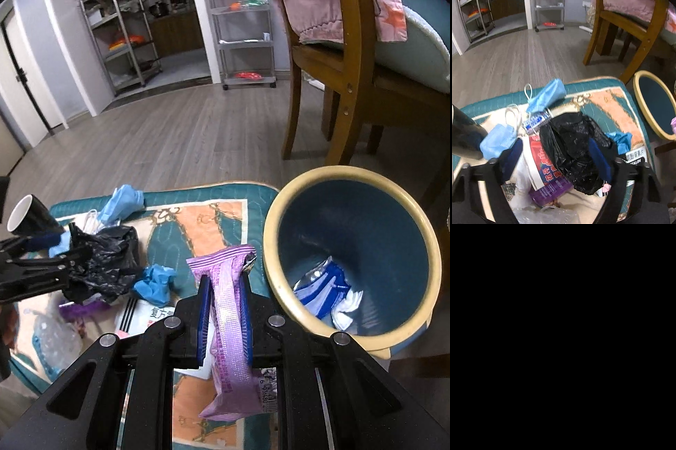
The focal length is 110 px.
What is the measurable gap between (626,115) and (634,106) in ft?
0.153

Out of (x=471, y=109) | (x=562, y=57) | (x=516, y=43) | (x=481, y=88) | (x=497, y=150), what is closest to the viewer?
(x=497, y=150)

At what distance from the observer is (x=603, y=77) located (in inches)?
11.50

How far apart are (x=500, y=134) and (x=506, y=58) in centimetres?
77.9

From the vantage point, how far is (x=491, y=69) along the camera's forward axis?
61.4cm

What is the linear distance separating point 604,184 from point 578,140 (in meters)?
0.101

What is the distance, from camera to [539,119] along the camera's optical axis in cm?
20.1

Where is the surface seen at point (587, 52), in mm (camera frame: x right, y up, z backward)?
(158, 384, -604)

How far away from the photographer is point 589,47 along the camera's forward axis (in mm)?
564

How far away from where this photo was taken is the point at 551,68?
62.4cm

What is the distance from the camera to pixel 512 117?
0.677ft

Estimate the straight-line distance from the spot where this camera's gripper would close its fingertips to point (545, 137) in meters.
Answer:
0.031

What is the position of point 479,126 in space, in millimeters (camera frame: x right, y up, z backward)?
(-169, -30, -161)

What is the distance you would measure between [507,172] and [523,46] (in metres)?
1.005

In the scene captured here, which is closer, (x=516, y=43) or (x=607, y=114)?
(x=607, y=114)

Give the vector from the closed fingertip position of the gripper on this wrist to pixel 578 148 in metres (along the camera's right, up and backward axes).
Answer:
(0.028, -0.011, -0.001)

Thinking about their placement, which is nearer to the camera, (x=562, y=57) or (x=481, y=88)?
(x=481, y=88)

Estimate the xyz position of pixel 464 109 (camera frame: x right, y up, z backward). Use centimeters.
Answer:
(-26.9, 0.6, -19.5)

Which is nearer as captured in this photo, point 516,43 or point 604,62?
point 604,62

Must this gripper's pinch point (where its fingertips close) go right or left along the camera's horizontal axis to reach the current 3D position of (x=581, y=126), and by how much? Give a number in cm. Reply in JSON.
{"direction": "right", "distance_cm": 3.6}

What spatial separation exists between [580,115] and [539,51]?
30.42 inches

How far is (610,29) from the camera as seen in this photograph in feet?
1.735

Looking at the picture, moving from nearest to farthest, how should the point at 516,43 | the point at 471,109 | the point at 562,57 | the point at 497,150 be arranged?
the point at 497,150 → the point at 471,109 → the point at 562,57 → the point at 516,43

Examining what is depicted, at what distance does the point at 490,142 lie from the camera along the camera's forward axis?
148 mm

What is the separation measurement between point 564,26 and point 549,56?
86.0 centimetres

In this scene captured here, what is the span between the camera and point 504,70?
23.83 inches

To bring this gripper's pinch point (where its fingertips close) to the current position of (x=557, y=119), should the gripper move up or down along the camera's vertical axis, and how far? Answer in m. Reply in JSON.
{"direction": "up", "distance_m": 0.024}
